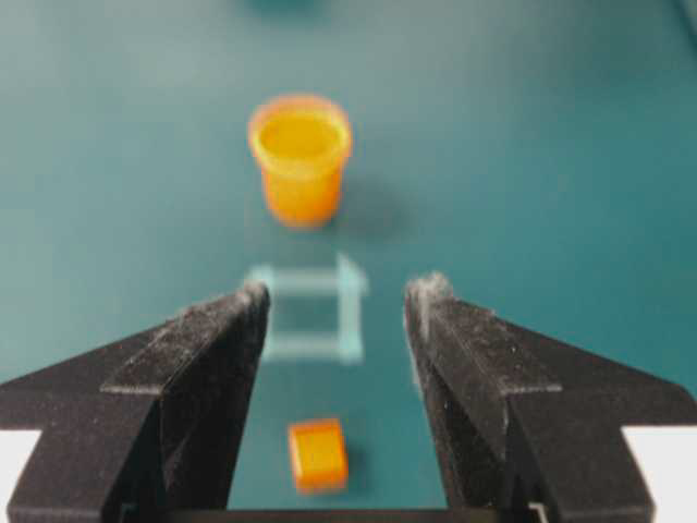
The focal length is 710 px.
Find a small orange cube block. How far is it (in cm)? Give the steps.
Position in the image: (316, 441)
Opposite edges: (313, 420), (322, 489)
Apparent size = sqrt((322 - 313)^2 + (489 - 420)^2) = 70 px
True size ≈ 3.5 cm
Depth = focal length * true size / apparent size = 710 * 3.5 / 70 = 35.5 cm
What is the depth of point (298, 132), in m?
0.46
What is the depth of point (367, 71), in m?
0.58
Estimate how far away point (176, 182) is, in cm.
49.8
